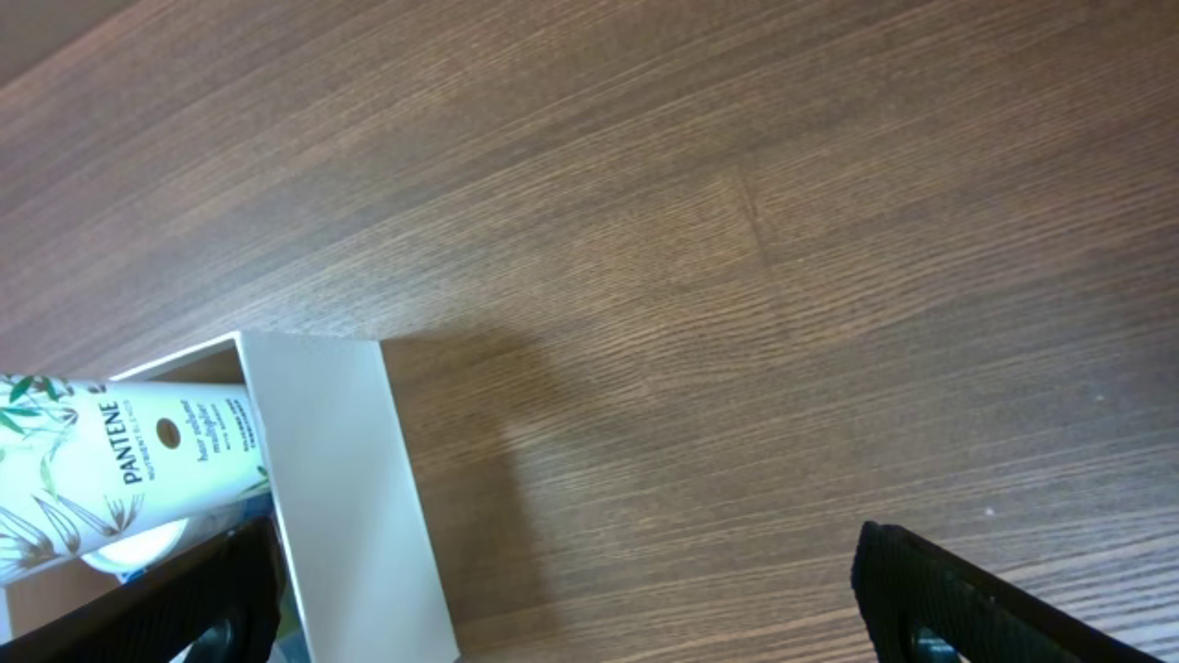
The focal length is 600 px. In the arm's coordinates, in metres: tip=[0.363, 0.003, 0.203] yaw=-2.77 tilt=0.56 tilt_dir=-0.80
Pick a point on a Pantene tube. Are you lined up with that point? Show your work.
Pantene tube: at (129, 453)
Spot straight below the gripper: (685, 431)
Error right in the image ~ -0.178 m
Error up in the image ~ 0.000 m
Image right, in the arm's axes = (cos(yaw), sin(yaw)) = (cos(-2.77), sin(-2.77)) = (-0.932, -0.363)
Image up, in the arm's axes = (-sin(yaw), cos(yaw)) = (0.363, -0.932)
Move = error right * image right + error up * image up = -0.178 * (-0.932, -0.363) + 0.000 * (0.363, -0.932) = (0.166, 0.065) m
Goal = tip + move = (0.363, 0.003) + (0.166, 0.065) = (0.529, 0.068) m
Length of the move = sqrt(0.166**2 + 0.065**2) = 0.178 m
Lined up (within 0.02 m)? 0.178 >= 0.02, so no
